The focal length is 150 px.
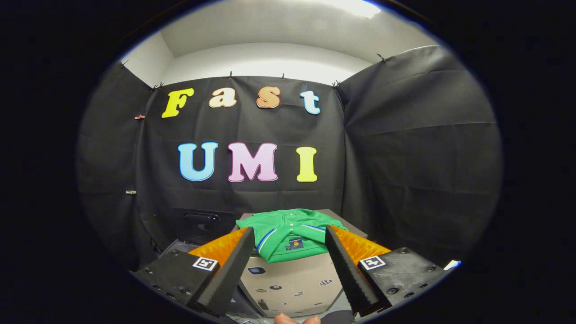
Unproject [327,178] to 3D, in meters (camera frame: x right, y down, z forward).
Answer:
(0.274, 0.090, 1.110)

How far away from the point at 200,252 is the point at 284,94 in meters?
1.330

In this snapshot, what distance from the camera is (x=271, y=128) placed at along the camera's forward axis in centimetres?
107.0

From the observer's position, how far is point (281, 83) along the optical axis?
1.142 m

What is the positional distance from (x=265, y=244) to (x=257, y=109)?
1.082 meters

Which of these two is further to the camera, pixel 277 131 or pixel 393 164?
pixel 277 131

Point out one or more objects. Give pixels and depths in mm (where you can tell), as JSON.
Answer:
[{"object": "beige box-like stand", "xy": [292, 279]}, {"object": "folded green shirt", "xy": [288, 231], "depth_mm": 327}]

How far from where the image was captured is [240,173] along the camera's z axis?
0.972 meters

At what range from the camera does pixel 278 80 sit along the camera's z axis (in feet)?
3.725

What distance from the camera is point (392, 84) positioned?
60.3 centimetres

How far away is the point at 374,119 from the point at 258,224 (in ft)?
3.097

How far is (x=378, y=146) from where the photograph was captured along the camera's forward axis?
79.3cm

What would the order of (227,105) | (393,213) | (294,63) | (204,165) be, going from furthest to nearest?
(294,63), (227,105), (204,165), (393,213)

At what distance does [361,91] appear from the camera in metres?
0.899

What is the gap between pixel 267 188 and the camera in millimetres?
1012

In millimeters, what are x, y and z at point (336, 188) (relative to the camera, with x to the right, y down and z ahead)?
(351, 181, 1113)

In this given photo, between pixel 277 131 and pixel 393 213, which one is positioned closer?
pixel 393 213

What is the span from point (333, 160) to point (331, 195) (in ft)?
1.053
